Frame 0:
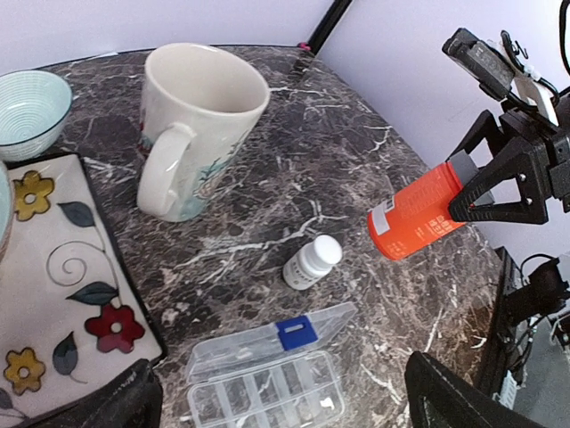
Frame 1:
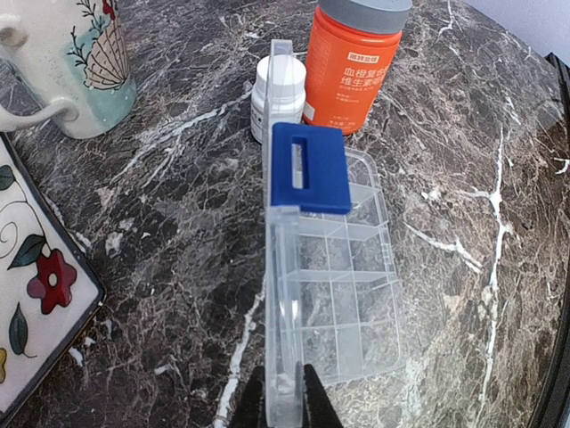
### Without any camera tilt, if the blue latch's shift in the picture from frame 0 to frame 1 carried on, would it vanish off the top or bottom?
Top

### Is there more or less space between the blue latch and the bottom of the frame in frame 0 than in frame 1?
Less

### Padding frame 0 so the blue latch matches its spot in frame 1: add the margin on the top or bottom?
Bottom

